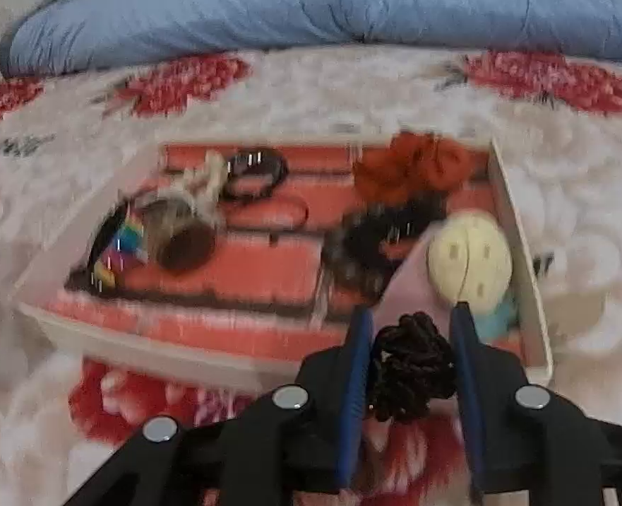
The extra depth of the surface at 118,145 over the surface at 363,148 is eleven centimetres.
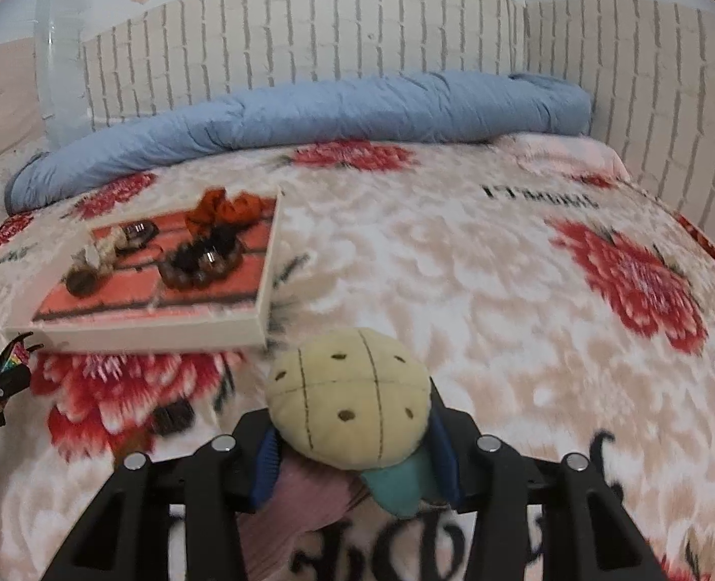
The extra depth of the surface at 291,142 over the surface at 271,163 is eleven centimetres.
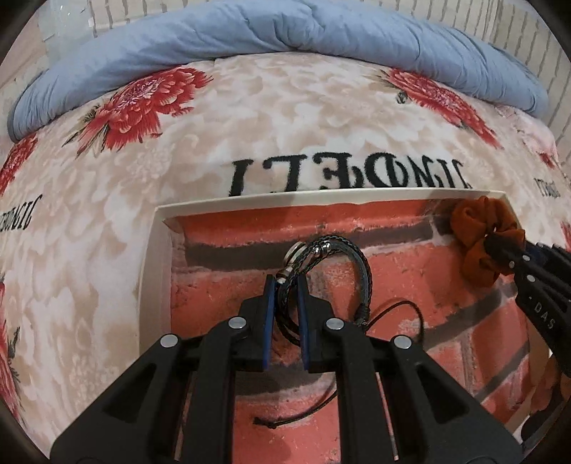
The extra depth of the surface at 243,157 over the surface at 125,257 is five centimetres.
